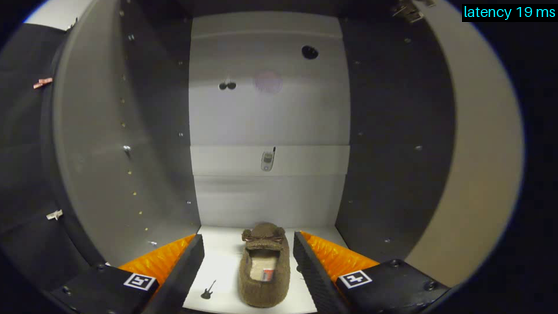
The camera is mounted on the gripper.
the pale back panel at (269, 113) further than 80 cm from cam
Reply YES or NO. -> NO.
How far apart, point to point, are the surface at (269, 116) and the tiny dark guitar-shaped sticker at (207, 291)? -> Approx. 39.6 cm.
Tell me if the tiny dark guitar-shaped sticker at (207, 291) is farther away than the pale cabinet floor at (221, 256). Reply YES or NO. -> NO.
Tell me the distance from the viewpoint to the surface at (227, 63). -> Approx. 34.8 cm.
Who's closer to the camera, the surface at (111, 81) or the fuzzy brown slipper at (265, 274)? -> The surface at (111, 81).
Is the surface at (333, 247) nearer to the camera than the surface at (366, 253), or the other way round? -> The surface at (333, 247).
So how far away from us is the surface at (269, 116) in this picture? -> Approx. 38.1 cm.
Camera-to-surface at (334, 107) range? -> Approx. 38.4 cm.
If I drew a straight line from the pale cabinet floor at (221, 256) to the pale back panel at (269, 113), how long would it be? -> Approx. 34.7 cm.
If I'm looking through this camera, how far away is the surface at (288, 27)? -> Approx. 33.5 cm.
